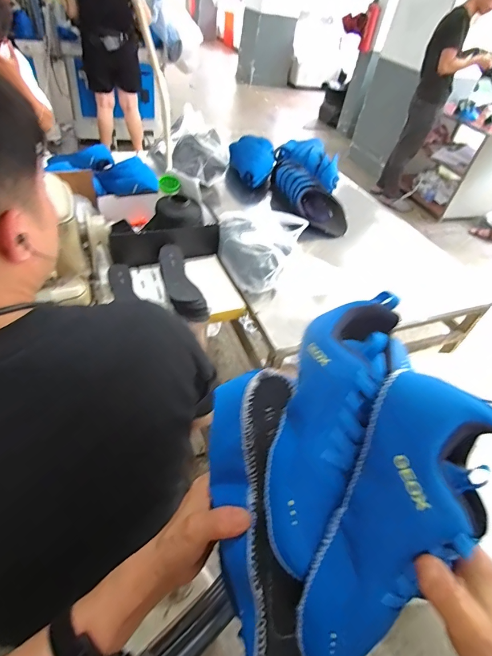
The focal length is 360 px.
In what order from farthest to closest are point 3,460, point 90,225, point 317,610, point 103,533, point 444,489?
point 90,225, point 103,533, point 3,460, point 317,610, point 444,489

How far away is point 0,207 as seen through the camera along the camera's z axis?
0.314m

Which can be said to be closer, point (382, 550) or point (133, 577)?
point (382, 550)

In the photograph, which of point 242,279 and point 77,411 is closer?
point 77,411

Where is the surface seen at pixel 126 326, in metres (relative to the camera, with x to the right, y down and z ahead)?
(-0.141, -0.003, 0.425)

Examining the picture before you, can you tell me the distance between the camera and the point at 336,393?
0.294 metres

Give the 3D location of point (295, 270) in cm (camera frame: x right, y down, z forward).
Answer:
(16.8, -20.2, 124.8)

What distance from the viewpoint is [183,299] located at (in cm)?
92.2

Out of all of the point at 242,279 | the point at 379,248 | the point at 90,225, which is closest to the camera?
the point at 90,225

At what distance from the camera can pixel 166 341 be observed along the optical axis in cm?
46.2

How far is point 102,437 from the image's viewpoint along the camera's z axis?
1.479ft

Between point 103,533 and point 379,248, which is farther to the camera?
point 379,248

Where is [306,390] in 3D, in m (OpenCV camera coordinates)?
(0.050, 0.051, 0.310)

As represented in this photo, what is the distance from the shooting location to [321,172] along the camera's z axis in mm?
1566

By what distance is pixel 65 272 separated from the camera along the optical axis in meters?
0.817

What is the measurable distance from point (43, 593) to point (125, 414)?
8.01 inches

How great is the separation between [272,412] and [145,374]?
0.649ft

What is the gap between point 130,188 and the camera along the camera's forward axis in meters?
1.189

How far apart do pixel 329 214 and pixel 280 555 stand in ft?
4.192

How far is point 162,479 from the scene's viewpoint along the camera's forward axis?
1.548 ft

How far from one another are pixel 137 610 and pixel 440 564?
9.89 inches

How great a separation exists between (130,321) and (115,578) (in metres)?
0.249

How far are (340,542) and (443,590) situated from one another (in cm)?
6.3
